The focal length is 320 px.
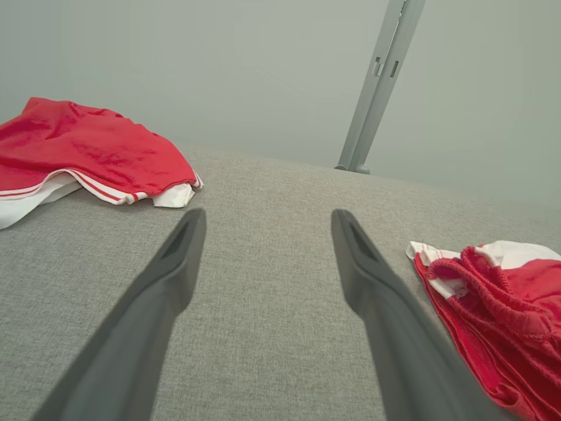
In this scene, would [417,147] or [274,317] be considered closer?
[274,317]

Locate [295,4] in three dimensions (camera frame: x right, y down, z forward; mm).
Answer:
(27, -358, 534)

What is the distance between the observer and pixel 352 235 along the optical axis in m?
0.098

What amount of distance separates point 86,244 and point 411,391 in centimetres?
24.2

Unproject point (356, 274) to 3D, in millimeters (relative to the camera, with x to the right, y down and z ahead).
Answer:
(20, 17, 87)

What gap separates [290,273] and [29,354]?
176 millimetres

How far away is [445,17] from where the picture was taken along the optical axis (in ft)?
1.849

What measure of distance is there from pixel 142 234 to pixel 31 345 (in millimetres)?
106

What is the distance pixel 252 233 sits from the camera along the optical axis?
0.928 feet

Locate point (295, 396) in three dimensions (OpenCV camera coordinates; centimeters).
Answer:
(0.9, 10.6, 18.0)

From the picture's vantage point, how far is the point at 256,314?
8.50 inches

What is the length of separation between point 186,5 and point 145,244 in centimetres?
48.0

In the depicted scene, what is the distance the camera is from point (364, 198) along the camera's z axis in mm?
381

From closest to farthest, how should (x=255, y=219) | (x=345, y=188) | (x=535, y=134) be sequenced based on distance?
(x=255, y=219), (x=345, y=188), (x=535, y=134)

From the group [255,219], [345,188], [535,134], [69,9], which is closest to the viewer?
[255,219]

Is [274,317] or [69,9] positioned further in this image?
[69,9]

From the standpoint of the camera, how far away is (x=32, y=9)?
509 mm

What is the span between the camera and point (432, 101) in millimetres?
645

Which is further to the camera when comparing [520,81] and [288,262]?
[520,81]

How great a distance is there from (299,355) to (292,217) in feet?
0.465

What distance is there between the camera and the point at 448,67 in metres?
0.611

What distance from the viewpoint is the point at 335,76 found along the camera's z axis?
1.983 feet

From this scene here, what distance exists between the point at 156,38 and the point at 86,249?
0.481 meters
